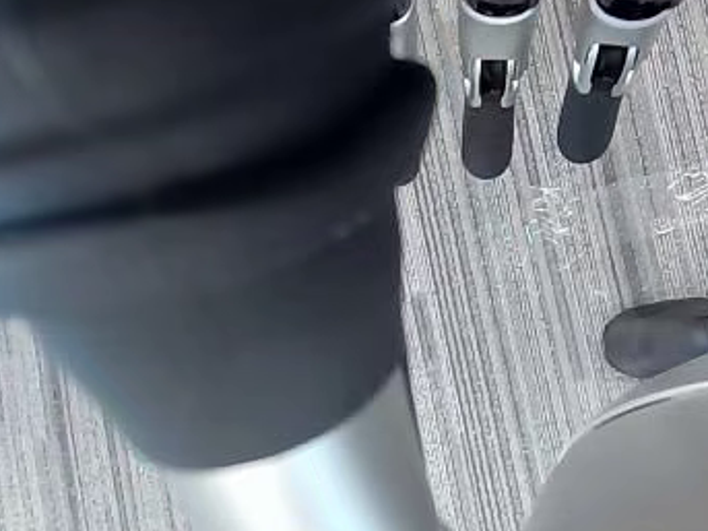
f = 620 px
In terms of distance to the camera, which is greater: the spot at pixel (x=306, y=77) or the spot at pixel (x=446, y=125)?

spot at pixel (x=446, y=125)

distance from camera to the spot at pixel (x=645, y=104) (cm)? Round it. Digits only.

55

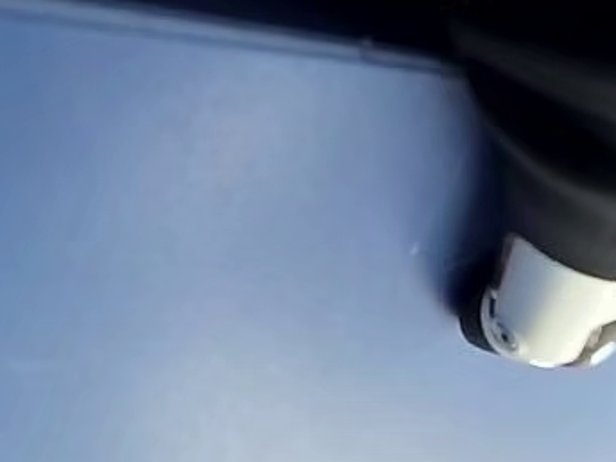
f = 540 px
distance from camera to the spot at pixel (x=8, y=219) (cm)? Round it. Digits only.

6

